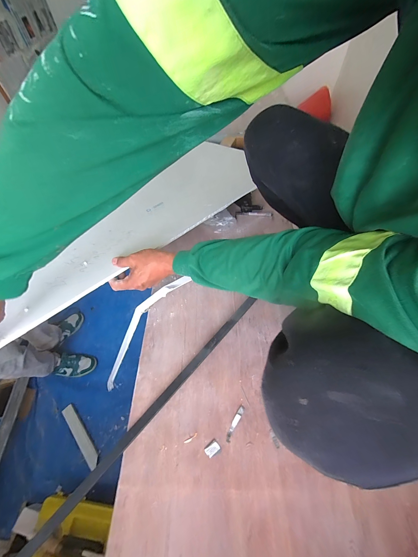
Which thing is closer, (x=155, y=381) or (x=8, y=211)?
(x=8, y=211)

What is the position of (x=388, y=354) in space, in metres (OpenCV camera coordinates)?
(0.138, 0.059, 0.178)

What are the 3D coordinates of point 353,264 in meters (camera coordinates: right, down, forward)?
(0.138, -0.013, 0.221)

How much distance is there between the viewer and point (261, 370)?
0.543 m

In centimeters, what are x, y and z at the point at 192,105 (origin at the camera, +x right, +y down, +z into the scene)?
(-1.3, -14.3, 19.1)

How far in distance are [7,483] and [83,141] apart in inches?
55.74

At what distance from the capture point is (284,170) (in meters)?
0.433

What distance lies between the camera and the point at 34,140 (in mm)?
177

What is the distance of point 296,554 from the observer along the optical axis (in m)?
0.391

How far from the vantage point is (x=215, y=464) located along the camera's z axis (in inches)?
17.95

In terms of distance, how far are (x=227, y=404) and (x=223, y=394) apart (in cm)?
2.2

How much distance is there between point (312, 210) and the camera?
42.4cm

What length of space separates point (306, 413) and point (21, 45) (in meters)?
2.331

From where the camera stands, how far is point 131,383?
1.198 metres

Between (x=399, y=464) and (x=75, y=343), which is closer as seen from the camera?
(x=399, y=464)

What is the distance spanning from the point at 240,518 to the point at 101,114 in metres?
0.623

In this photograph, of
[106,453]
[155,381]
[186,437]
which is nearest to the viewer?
[186,437]

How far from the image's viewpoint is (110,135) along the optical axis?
187 millimetres

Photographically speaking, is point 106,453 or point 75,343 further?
point 75,343

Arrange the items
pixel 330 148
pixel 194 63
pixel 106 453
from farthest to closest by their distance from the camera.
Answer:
pixel 106 453, pixel 330 148, pixel 194 63

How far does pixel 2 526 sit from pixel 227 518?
3.448 ft

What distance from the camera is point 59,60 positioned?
0.514ft

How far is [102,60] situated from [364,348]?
0.286m
